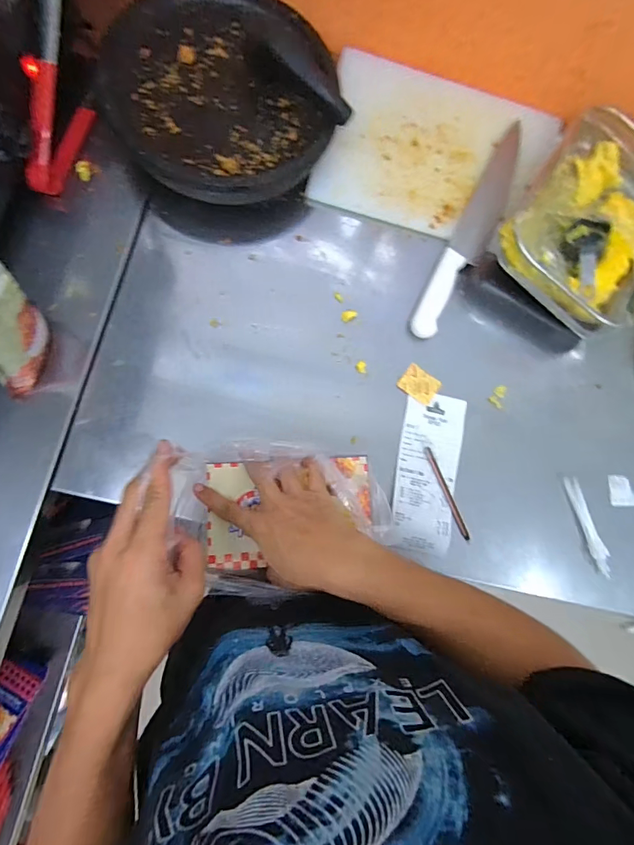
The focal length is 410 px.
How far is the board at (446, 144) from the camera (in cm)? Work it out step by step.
Edge pixels: (337, 71), (559, 138)
Real size across the view ~ 32.9 cm
Size in pixels = sqrt((559 - 337)**2 + (138 - 71)**2) = 232 px
Distance = focal length * real size / size in pixels = 410 * 32.9 / 232 = 58.1 cm
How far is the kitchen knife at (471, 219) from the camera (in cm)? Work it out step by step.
Edge pixels: (521, 131), (421, 340)
Real size across the view ~ 32.1 cm
Size in pixels = sqrt((521 - 421)**2 + (340 - 131)**2) = 232 px
Distance = focal length * real size / size in pixels = 410 * 32.1 / 232 = 56.7 cm
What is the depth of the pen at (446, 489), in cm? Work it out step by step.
Edge pixels: (425, 446), (468, 542)
Real size across the view ~ 13.3 cm
Size in pixels = sqrt((468 - 425)**2 + (542 - 446)**2) = 105 px
Distance = focal length * real size / size in pixels = 410 * 13.3 / 105 = 51.9 cm
